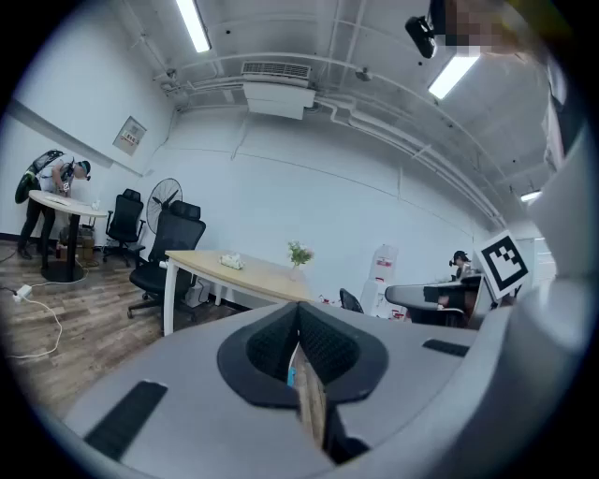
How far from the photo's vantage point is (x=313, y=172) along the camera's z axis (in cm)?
185.4

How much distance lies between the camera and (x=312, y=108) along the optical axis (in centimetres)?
152.4

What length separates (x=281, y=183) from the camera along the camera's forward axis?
182.6 cm

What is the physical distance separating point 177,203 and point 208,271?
1080mm

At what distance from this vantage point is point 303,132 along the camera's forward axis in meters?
1.912

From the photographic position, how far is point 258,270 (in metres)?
1.095

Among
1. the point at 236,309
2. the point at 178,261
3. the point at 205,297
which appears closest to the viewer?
the point at 178,261

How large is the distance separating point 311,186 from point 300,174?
0.748ft

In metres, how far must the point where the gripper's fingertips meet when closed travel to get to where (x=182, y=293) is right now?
1.301

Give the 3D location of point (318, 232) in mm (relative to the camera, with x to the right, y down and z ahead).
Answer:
(262, -54, 1787)

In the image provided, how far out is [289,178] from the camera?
183.7cm

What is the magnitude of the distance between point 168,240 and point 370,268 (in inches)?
95.48

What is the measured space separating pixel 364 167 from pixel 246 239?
198.7 cm

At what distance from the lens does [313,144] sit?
74.63 inches

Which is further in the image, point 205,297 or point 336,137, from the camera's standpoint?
point 336,137

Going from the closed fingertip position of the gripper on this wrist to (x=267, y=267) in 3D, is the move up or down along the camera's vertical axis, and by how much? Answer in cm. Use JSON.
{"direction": "down", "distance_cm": 24.5}

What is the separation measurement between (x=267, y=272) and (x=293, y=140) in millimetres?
1917

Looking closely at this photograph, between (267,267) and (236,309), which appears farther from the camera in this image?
(236,309)

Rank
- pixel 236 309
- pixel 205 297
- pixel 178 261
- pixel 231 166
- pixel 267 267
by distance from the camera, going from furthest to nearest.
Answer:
1. pixel 231 166
2. pixel 236 309
3. pixel 205 297
4. pixel 267 267
5. pixel 178 261

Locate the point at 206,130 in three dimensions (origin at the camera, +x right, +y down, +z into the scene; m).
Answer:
(-1.618, -1.879, 1.879)

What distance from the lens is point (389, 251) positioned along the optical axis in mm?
1557

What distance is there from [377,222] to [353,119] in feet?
4.751

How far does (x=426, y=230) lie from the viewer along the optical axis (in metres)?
1.842

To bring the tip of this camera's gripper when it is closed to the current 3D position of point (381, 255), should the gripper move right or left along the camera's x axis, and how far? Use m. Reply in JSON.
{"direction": "right", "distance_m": 1.050}

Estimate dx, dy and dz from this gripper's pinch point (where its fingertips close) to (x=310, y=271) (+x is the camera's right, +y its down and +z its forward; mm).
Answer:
(144, 390, 1633)

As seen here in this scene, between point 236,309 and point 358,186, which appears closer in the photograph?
point 236,309

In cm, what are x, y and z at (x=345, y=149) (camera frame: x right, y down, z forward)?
(73.2, -134.8, 190.9)
